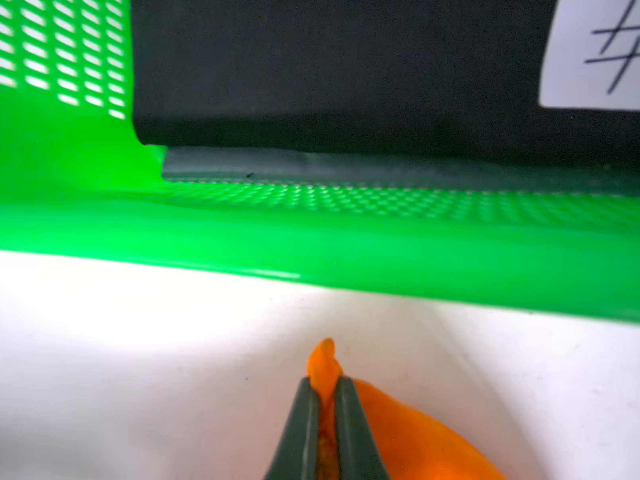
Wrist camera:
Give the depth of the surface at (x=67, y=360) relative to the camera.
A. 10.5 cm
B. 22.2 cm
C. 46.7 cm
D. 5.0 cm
B
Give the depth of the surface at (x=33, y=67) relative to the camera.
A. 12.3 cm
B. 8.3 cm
A
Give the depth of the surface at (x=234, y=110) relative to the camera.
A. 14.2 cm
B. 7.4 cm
A
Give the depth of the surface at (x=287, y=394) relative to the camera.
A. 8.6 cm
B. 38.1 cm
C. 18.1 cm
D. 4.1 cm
C
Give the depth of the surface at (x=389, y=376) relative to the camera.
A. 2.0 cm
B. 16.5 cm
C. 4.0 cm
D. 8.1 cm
B
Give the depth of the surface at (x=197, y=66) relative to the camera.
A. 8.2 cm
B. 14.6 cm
B
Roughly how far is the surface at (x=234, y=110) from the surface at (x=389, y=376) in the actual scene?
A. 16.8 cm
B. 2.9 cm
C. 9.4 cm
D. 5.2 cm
A
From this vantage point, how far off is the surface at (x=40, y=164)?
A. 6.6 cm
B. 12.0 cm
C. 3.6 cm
B
